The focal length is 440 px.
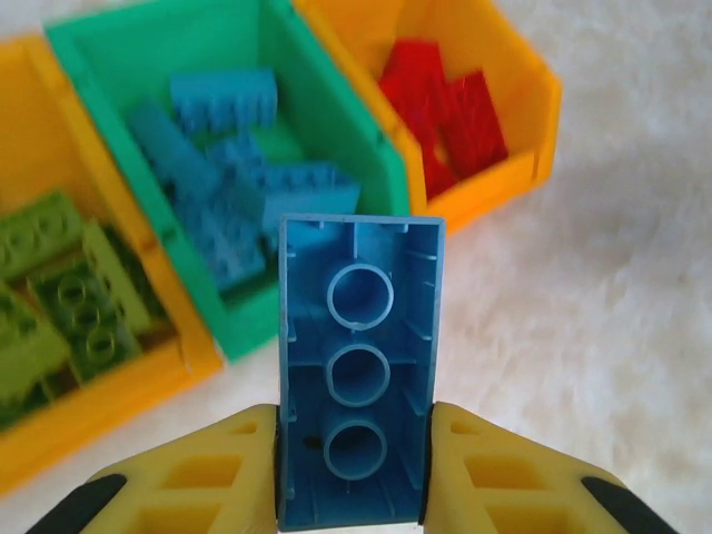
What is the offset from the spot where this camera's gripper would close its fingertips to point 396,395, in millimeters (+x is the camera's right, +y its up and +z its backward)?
(9, 7, 0)

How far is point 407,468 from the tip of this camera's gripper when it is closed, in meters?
0.014

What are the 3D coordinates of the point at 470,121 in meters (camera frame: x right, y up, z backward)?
(0.080, 0.099, -0.289)

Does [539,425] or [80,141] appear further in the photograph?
[539,425]

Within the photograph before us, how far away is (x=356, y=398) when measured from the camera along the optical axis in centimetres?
8.7

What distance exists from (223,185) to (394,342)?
0.186m

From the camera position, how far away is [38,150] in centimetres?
25.4

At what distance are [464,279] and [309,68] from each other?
0.540 ft

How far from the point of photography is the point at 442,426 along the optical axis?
0.080 meters

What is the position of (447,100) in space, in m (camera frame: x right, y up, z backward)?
(0.064, 0.109, -0.279)

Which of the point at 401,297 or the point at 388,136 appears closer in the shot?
the point at 401,297

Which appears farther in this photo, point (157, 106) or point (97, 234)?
point (157, 106)

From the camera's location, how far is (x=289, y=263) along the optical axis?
0.090 m

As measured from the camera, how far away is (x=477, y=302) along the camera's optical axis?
294 mm

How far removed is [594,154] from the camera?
13.91 inches

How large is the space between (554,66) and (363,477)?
401 mm

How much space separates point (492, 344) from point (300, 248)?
229 millimetres

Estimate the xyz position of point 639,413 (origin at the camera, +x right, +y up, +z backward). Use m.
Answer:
(0.197, -0.096, -0.293)

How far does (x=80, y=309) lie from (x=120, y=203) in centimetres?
7.3

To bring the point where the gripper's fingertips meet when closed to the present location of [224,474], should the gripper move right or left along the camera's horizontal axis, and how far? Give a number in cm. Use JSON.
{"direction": "left", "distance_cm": 2.1}

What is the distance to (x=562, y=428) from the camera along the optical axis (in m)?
0.279

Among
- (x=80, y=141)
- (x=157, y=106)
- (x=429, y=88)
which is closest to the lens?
(x=80, y=141)

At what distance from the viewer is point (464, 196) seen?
0.265m

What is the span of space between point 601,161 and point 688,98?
5.20 inches

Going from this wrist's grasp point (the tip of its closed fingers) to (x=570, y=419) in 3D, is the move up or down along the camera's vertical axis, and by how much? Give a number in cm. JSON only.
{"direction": "down", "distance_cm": 6.3}

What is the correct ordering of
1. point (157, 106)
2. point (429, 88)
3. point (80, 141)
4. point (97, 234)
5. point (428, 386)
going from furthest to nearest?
1. point (429, 88)
2. point (157, 106)
3. point (97, 234)
4. point (80, 141)
5. point (428, 386)

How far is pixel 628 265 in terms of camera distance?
1.074ft
